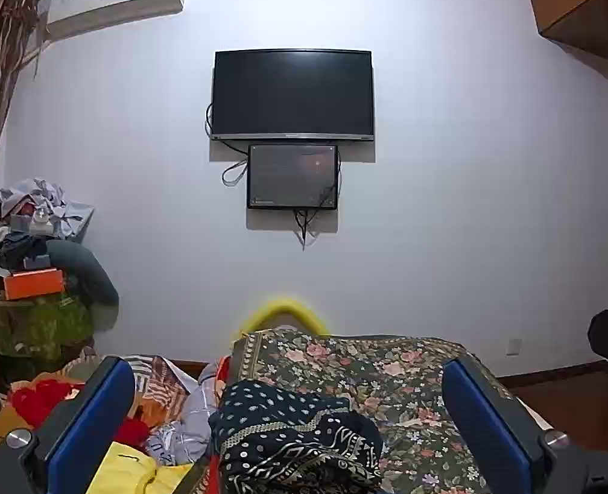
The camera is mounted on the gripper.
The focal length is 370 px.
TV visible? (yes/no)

yes

